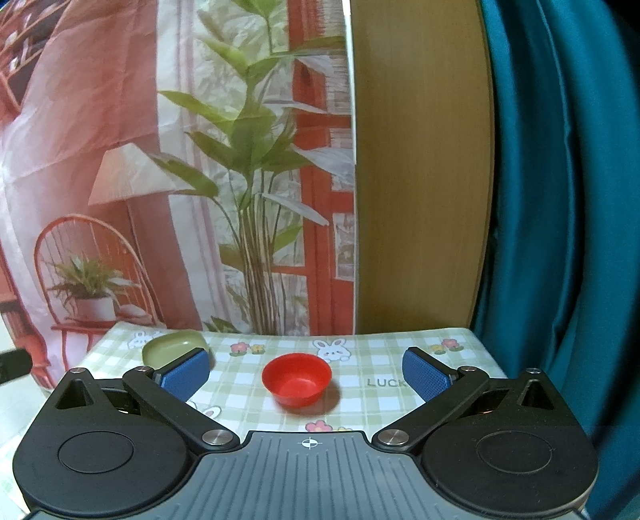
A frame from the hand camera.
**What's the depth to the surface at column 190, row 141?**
Approximately 53.6 cm.

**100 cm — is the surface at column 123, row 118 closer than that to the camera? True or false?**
True.

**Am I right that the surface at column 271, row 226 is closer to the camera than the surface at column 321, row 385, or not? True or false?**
False.

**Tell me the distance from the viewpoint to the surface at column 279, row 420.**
Approximately 45.9 cm.

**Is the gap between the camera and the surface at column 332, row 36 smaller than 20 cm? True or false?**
False.

